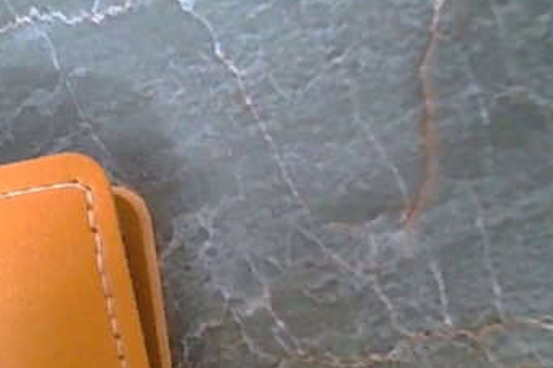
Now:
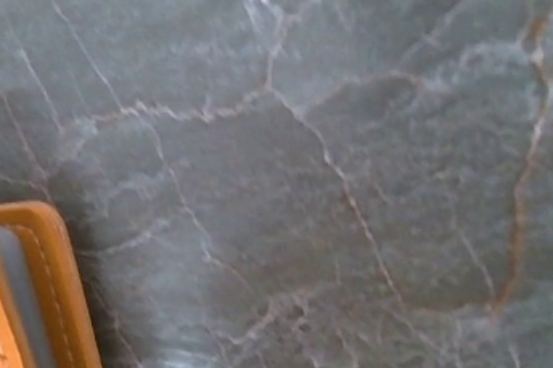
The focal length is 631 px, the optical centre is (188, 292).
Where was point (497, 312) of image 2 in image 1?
[413, 221]
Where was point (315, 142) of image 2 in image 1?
[206, 34]
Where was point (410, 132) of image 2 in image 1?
[302, 12]
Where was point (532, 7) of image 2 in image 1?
out of view
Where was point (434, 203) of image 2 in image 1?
[334, 94]
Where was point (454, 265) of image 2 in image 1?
[361, 168]
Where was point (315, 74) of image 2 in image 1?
out of view
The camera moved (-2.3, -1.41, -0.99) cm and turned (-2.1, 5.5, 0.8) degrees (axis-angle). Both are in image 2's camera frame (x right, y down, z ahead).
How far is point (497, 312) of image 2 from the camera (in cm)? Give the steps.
In image 1: (413, 221)
Lens distortion: small
With the camera's turn undone = (413, 221) rotated by (2.1, -5.5, -0.8) degrees = (347, 197)
Disparity in x = 347 - 497 = -150 px
Pixels from centre = 347 - 188 = 159 px
Depth = (focal length * move right - pixels from centre * move ahead) / disparity = (631 * (-2.3) - 159 * (-0.99)) / (-150) = (-1451.3 - (-157.41)) / (-150) = -1293.89 / (-150) = 8.6 cm
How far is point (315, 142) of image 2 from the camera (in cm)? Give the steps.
In image 1: (206, 34)
Lens distortion: small
With the camera's turn undone = (206, 34) rotated by (2.1, -5.5, -0.8) degrees = (141, 6)
Disparity in x = 141 - 315 = -174 px
Pixels from centre = 141 - 188 = -47 px
Depth = (focal length * move right - pixels from centre * move ahead) / disparity = (631 * (-2.3) - (-47) * (-0.99)) / (-174) = (-1451.3 - 46.53) / (-174) = -1497.83 / (-174) = 8.6 cm
